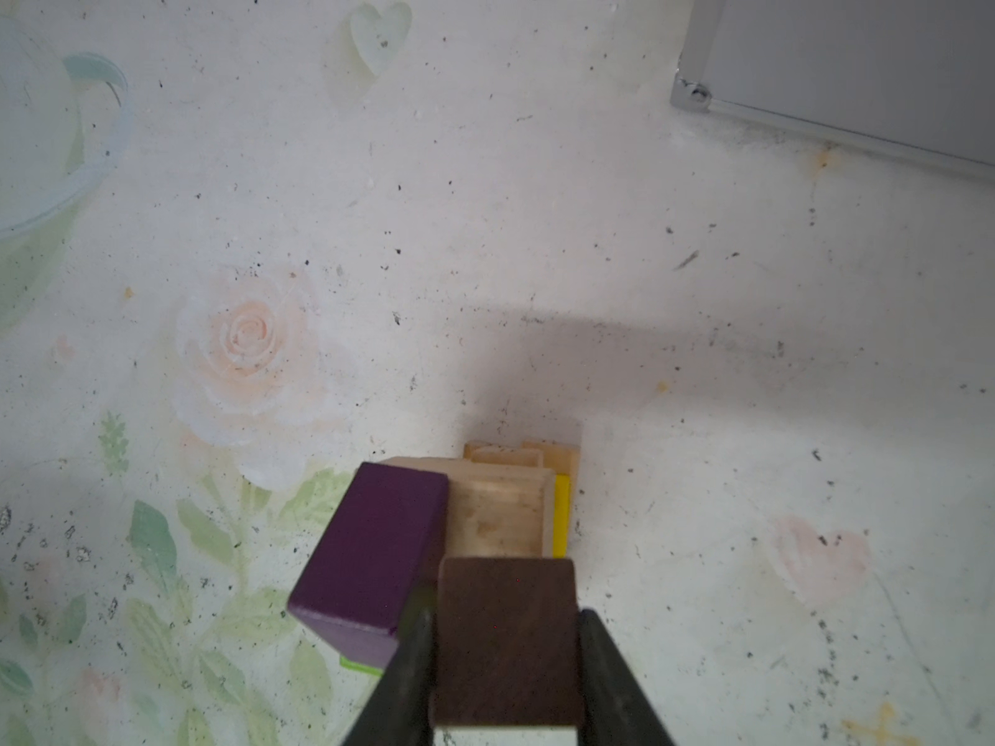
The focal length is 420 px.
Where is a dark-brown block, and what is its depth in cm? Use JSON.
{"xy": [507, 648], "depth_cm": 8.2}
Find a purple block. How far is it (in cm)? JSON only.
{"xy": [378, 552], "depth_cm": 10.8}
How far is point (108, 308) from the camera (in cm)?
24.6
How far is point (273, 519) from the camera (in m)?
0.222
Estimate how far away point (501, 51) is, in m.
0.191
